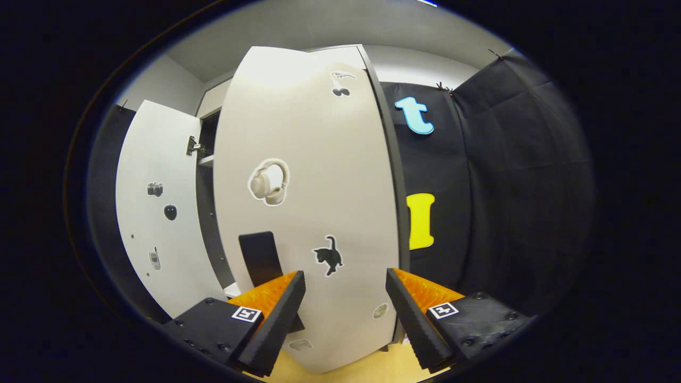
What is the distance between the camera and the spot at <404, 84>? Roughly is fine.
78 cm, roughly.

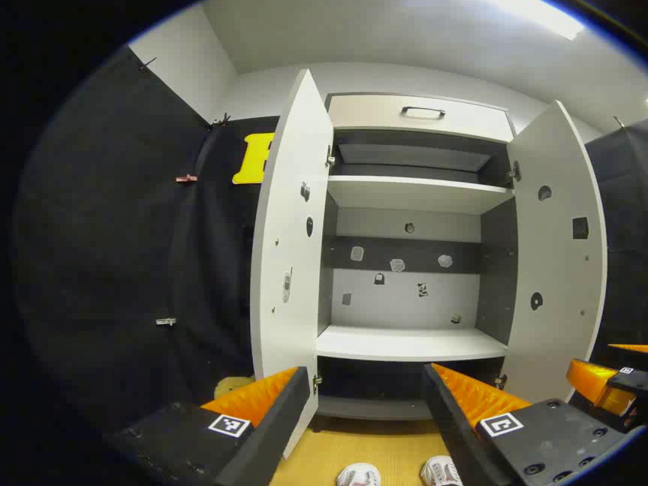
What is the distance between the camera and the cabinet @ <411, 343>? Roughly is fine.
53 cm, roughly.

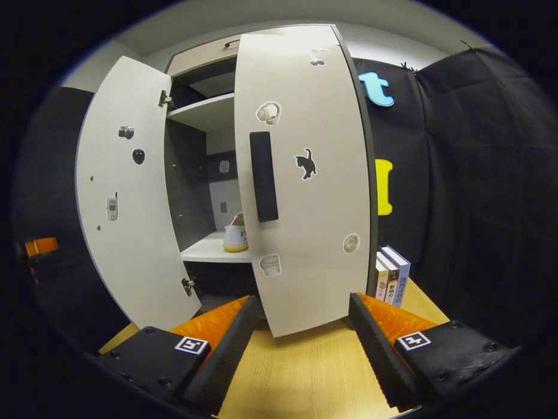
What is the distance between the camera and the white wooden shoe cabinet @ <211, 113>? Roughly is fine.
49 cm, roughly.

